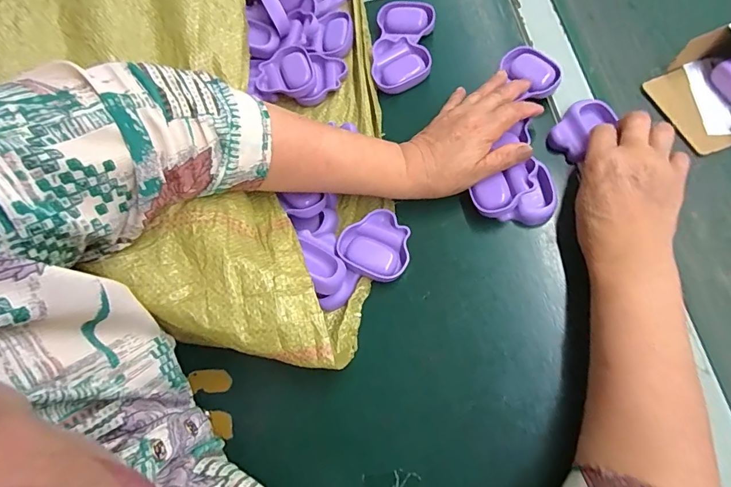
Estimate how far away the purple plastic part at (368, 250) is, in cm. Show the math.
Edge pixels: (335, 248), (407, 248)
Physical span ≈ 6.5 cm
Span in pixels = 407 − 335 = 72 px
Focal length ≈ 430 px
Distance from the camera = focal length × physical span / span in pixels = 430 × 6.5 / 72 = 38.8 cm
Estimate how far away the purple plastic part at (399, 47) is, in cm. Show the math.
Edge pixels: (406, 0), (398, 94)
Physical span ≈ 10.4 cm
Span in pixels = √((406 − 398)² + (94 − 0)²) = 94 px
Distance from the camera = focal length × physical span / span in pixels = 430 × 10.4 / 94 = 47.6 cm
